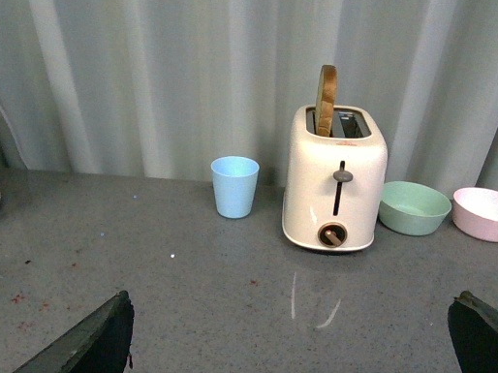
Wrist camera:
I'd like to know the width of the white appliance at column 336, row 170.
A. 0.247m
B. 0.063m
C. 0.124m
D. 0.492m
Answer: C
